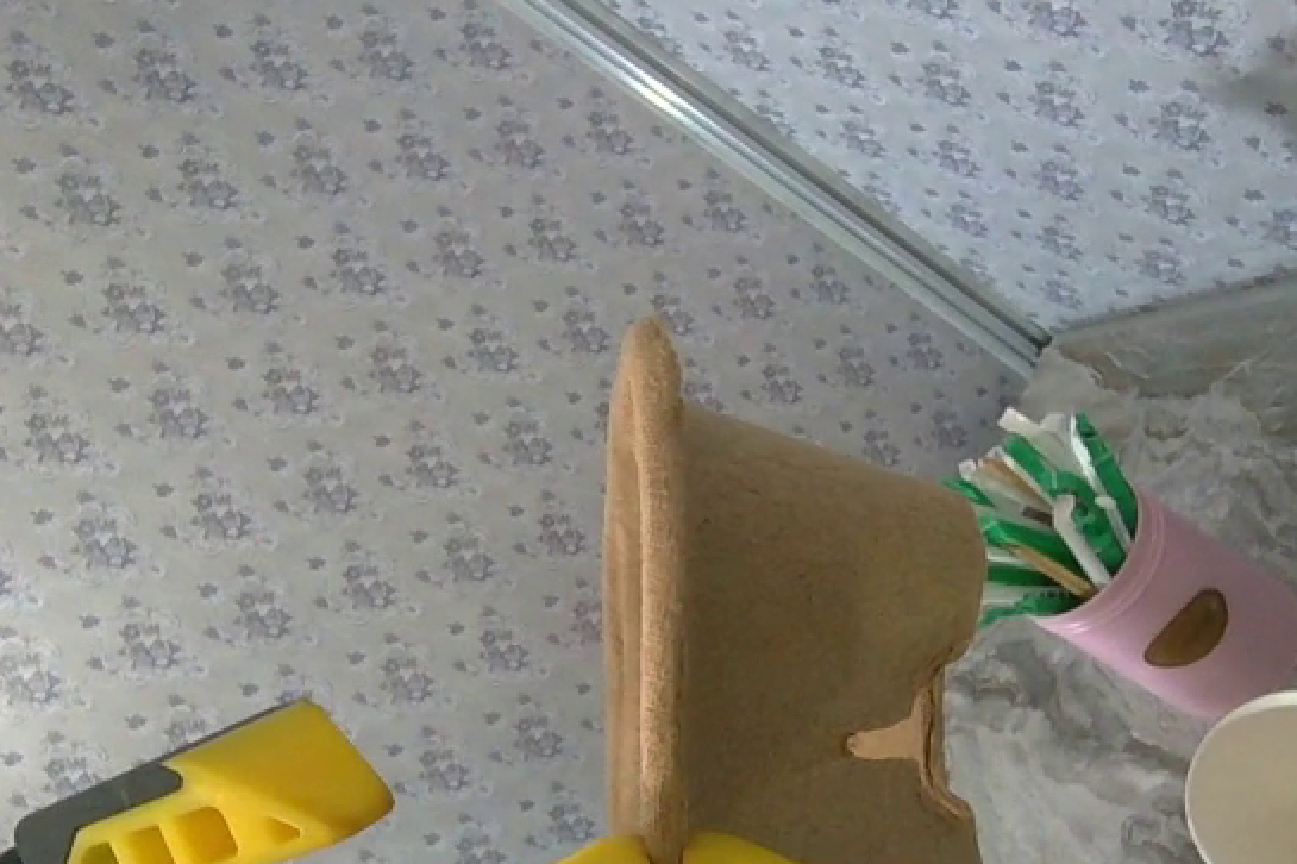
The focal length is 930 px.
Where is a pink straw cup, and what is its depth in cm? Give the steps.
Pixel: (1195, 622)
Opposite edges: (1140, 685), (1228, 549)
Apparent span = sqrt((1228 - 1140)^2 + (685 - 549)^2) = 162 px
Physical span: about 9.8 cm
Distance from the camera = focal length * physical span / apparent span = 930 * 9.8 / 162 = 56.3 cm
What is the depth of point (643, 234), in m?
0.864
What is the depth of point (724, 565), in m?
0.104
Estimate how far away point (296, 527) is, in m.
0.765
